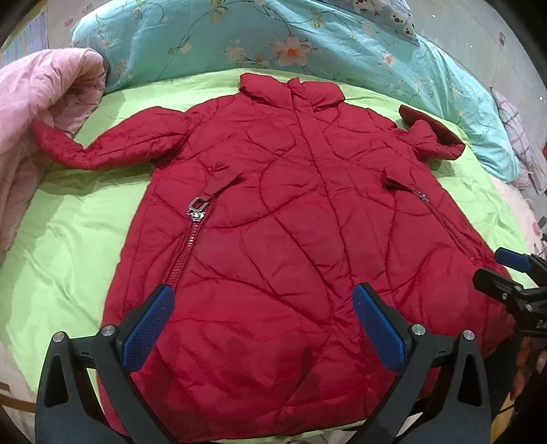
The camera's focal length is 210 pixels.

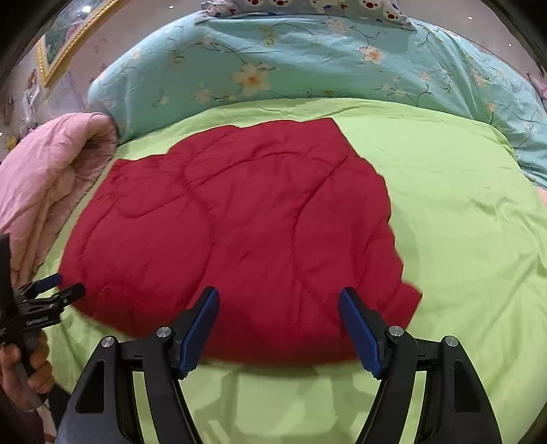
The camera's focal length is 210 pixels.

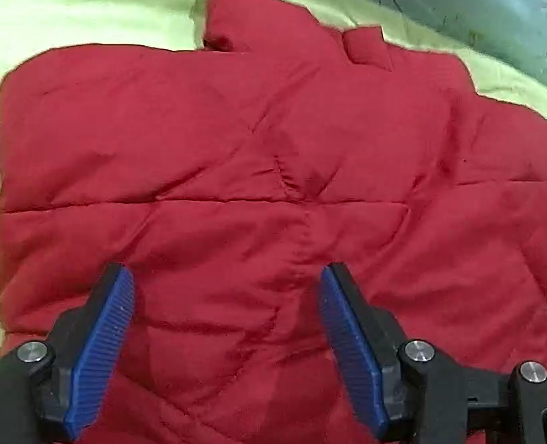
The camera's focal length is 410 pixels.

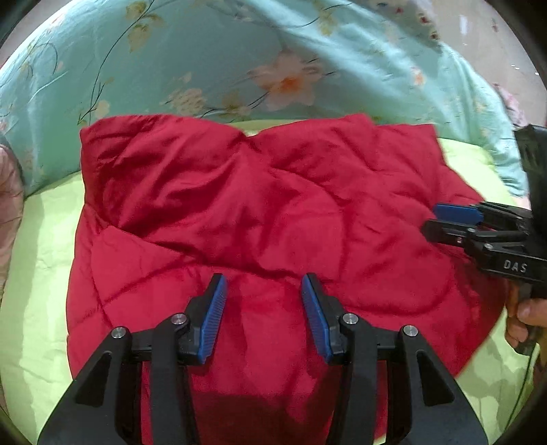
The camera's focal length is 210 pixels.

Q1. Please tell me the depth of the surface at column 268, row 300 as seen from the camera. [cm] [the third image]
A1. 13.6

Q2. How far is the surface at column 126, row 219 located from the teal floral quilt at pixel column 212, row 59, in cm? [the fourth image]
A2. 23.4

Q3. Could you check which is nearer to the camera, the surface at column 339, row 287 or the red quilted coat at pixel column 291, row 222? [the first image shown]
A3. surface at column 339, row 287

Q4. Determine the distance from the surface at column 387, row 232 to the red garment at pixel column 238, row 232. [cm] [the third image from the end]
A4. 10.8

